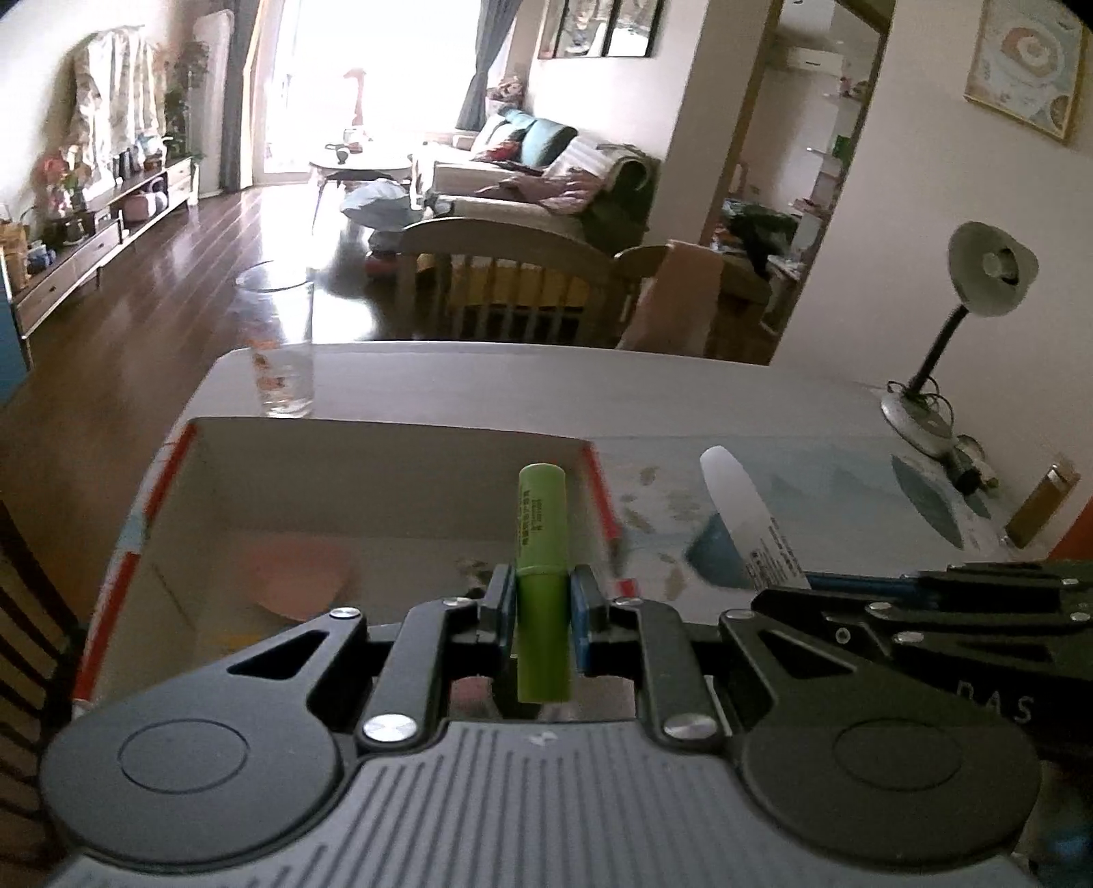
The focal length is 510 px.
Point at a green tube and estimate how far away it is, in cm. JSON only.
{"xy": [540, 522], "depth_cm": 15.3}
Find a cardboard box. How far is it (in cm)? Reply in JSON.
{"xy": [415, 504], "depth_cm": 36.7}
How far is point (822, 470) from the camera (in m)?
0.591
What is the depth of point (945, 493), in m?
0.631
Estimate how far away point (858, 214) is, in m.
1.049
